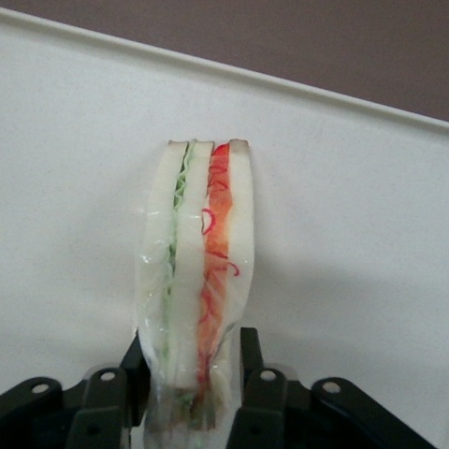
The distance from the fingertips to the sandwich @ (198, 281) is 4.8 centimetres.
